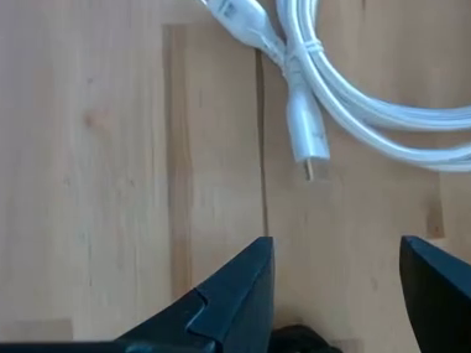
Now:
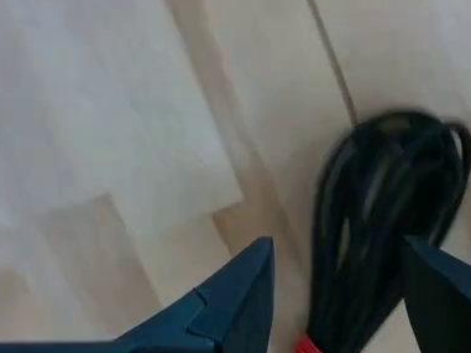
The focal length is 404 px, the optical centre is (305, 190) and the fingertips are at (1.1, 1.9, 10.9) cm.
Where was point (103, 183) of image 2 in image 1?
[68, 309]
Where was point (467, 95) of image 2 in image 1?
[354, 328]
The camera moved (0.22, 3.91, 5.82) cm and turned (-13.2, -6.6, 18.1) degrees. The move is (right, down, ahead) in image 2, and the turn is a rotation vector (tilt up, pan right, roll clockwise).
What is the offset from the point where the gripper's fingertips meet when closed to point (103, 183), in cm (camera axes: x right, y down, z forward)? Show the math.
In image 1: (68, 309)
Lens distortion: small
With the camera's turn undone = (68, 309) rotated by (13.2, 6.6, -18.1) degrees = (166, 264)
Disparity in y = 264 - 183 = 81 px
Pixels from centre = 264 - 190 = 74 px
Depth = (focal length · move down - pixels from centre · move ahead) / disparity = (404 · 3.91 - 74 · 5.82) / 81 = (1579.64 - 430.68) / 81 = 1148.96 / 81 = 14.2 cm
Right of the camera = (x - centre x) · depth / focal length = (103 - 305) · 14.2 / 404 = -7.1 cm
Down from the camera = (y - centre y) · depth / focal length = (183 - 190) · 14.2 / 404 = -0.2 cm
From the fingertips = (right, down, depth) - fingertips = (-7.1, -0.2, 14.2) - (1.1, 1.9, 10.9) = (-8.2, -2.1, 3.3) cm
Between the fingers? no
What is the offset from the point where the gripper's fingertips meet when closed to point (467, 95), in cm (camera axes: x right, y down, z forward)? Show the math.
In image 1: (354, 328)
Lens distortion: small
With the camera's turn undone = (354, 328) rotated by (13.2, 6.6, -18.1) degrees = (424, 205)
Disparity in y = 205 - 95 = 110 px
Pixels from centre = 205 - 190 = 15 px
Depth = (focal length · move down - pixels from centre · move ahead) / disparity = (404 · 3.91 - 15 · 5.82) / 110 = (1579.64 - 87.3) / 110 = 1492.34 / 110 = 13.6 cm
Right of the camera = (x - centre x) · depth / focal length = (467 - 305) · 13.6 / 404 = 5.5 cm
Down from the camera = (y - centre y) · depth / focal length = (95 - 190) · 13.6 / 404 = -3.2 cm
From the fingertips = (right, down, depth) - fingertips = (5.5, -3.2, 13.6) - (1.1, 1.9, 10.9) = (4.4, -5.1, 2.7) cm
Between the fingers? no
